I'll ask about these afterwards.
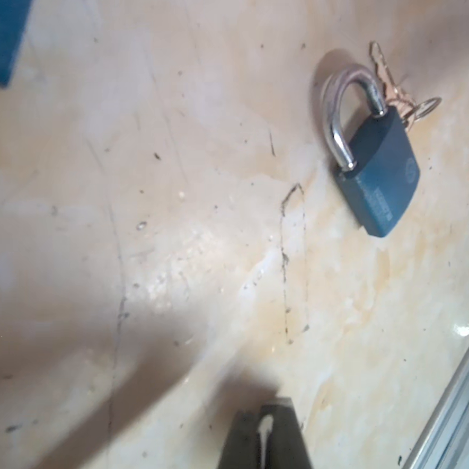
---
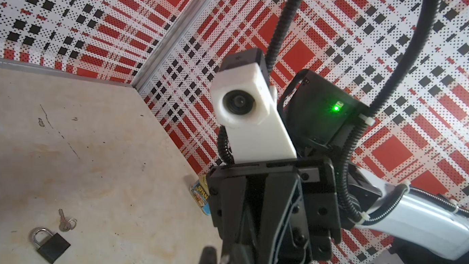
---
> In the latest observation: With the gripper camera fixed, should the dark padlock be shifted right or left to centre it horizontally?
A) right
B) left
A) right
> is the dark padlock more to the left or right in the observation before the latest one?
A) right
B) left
A) right
